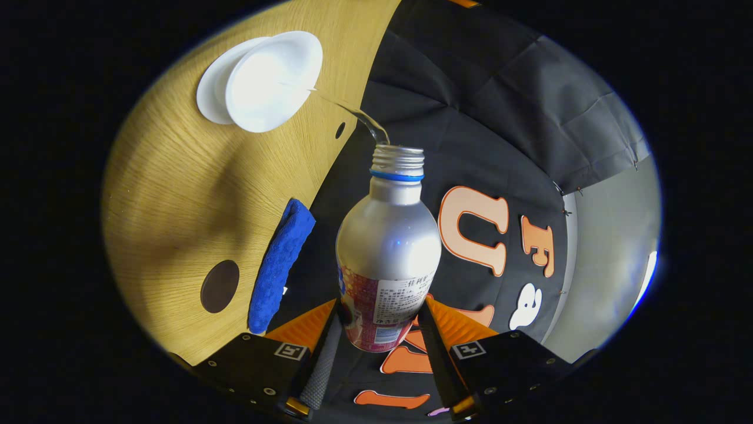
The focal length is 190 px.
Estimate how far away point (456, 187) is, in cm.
55.2
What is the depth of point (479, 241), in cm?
52.2
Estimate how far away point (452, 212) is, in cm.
52.7
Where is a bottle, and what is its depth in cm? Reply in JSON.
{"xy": [388, 245], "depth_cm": 7.9}
